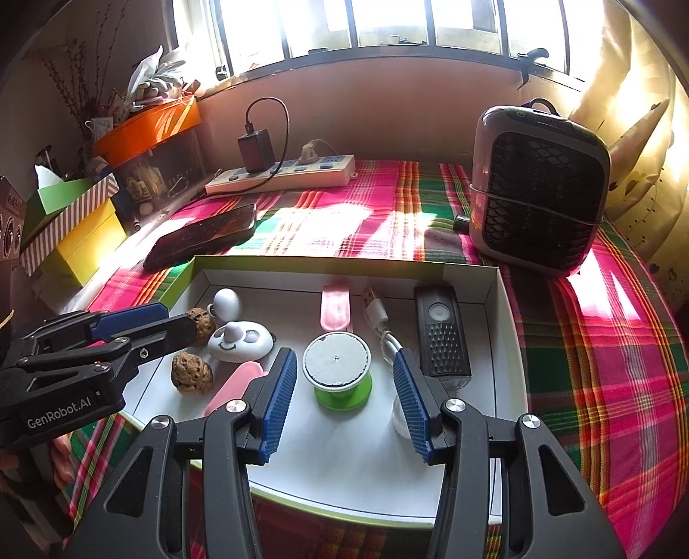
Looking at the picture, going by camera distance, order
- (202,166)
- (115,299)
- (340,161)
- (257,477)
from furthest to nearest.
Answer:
(202,166), (340,161), (115,299), (257,477)

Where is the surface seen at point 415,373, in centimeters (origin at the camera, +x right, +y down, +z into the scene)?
(2.8, 3.2, 9.4)

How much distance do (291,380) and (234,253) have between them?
199mm

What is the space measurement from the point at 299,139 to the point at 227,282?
39.7 cm

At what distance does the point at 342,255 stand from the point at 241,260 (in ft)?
0.291

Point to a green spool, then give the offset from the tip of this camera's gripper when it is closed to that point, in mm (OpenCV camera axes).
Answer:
(339,374), offset (-2, 4, -9)

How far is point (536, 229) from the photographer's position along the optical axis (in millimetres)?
160

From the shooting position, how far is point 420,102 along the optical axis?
14.72 inches

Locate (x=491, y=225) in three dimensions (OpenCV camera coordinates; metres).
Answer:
(0.118, -0.050, 0.182)

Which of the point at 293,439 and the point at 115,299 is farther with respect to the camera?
the point at 115,299

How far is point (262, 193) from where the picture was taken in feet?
1.257

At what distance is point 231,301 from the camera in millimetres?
182

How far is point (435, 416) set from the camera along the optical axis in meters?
0.071

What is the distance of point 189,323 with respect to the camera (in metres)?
0.130

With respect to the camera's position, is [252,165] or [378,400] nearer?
[378,400]

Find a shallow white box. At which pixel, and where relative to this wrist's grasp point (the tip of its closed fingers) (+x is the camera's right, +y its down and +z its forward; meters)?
(495, 280), offset (0.098, -0.042, 0.022)

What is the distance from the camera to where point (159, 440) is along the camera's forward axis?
54 mm

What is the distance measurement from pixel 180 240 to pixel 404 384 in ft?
1.056

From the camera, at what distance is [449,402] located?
0.251 feet
